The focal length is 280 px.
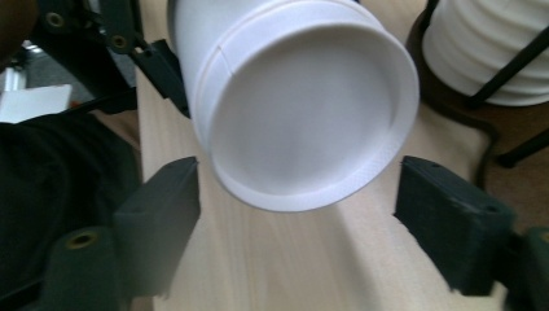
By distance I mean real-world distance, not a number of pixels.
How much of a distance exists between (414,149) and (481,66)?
0.181 ft

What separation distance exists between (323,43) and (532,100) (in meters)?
0.156

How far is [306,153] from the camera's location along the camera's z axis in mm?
90

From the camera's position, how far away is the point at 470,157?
166 mm

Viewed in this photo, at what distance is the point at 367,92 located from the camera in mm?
83

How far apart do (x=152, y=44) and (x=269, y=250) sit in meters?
0.123

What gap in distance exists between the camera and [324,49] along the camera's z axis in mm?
71

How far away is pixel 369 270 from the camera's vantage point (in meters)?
0.153

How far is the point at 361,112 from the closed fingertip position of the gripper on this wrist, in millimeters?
37

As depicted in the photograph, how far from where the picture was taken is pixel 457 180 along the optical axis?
0.259ft

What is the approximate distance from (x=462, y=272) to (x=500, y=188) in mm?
109

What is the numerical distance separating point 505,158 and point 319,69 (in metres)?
0.136

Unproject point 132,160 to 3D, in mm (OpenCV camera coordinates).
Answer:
(-148, 5, 294)

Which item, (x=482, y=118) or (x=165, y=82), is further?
(x=482, y=118)

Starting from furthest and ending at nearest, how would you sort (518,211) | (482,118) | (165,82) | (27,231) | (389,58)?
1. (27,231)
2. (482,118)
3. (518,211)
4. (165,82)
5. (389,58)

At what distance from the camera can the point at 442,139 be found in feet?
0.567

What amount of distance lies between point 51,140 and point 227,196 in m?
0.220

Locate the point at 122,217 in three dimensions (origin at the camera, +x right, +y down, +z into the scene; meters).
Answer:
(-0.035, 0.014, 0.064)

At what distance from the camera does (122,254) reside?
2.56 inches

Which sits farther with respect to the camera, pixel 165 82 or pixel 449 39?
pixel 449 39

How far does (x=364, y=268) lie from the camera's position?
154 mm

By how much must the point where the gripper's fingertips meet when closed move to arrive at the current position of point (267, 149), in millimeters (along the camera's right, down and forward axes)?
(-11, -8, -27)

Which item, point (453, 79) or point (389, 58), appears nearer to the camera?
point (389, 58)

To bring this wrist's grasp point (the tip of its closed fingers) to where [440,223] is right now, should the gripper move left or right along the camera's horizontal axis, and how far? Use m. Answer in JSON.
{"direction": "right", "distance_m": 0.036}

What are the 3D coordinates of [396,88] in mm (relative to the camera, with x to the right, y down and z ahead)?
(36, -20, 83)

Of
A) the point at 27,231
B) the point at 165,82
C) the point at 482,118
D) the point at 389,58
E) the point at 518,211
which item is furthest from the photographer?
the point at 27,231

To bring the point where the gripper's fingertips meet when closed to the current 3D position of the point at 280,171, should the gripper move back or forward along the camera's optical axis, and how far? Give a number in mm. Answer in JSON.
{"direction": "back", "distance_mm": 21}
